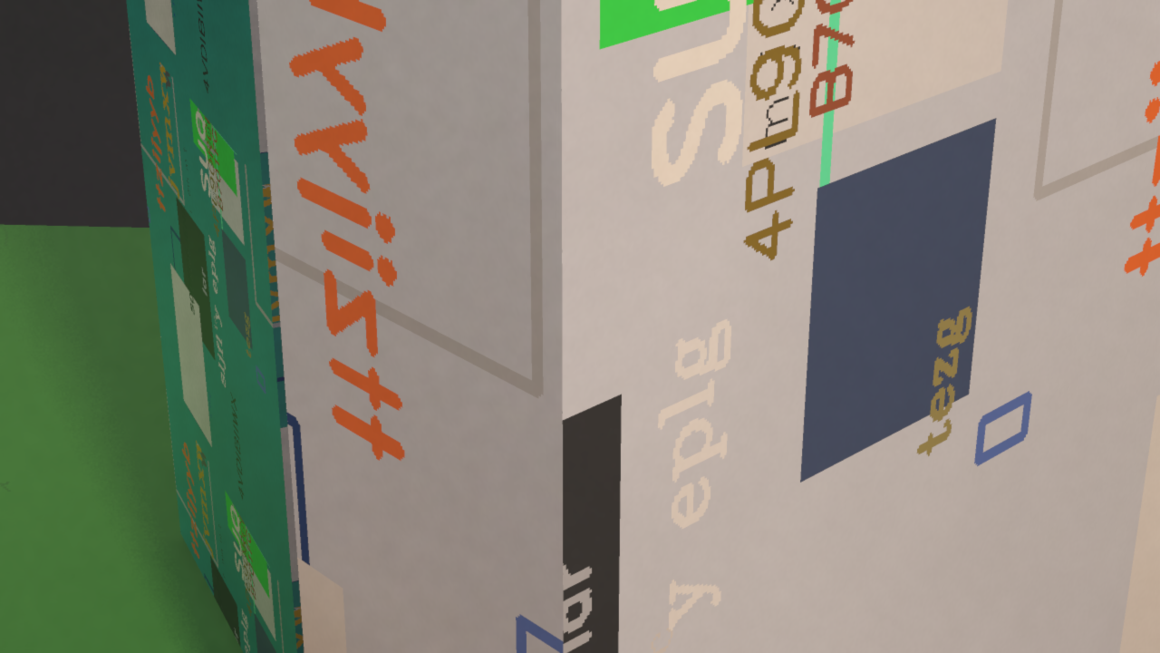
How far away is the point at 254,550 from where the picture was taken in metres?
0.350

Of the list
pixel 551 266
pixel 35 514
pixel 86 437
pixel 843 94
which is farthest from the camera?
pixel 86 437

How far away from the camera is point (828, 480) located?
258mm

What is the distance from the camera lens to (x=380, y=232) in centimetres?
23.3

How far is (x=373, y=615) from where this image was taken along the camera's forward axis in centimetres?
26.2

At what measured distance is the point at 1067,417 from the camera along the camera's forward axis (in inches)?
11.66

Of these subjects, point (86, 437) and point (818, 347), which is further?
point (86, 437)

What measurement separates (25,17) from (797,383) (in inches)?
21.54

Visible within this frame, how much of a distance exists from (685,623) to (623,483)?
0.087 ft

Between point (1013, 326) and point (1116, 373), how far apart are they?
0.110 feet

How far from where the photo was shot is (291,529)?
0.324 metres

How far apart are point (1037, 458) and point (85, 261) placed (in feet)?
1.036

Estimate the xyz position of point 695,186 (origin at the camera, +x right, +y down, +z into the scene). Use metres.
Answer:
(0.013, -0.015, 0.221)

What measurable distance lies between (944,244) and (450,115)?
0.246ft

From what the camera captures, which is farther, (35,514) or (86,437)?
(86,437)

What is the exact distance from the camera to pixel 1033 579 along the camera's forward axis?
0.306 m

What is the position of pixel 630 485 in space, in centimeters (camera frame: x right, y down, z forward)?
(0.6, 1.8, 23.0)

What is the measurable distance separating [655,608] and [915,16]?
77 mm

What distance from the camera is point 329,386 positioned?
0.829ft

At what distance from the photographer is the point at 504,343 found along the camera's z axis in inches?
8.74

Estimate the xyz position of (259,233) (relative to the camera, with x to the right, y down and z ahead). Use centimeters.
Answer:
(-4.8, -1.4, 30.4)

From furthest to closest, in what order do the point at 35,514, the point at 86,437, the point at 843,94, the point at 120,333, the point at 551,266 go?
1. the point at 120,333
2. the point at 86,437
3. the point at 35,514
4. the point at 843,94
5. the point at 551,266
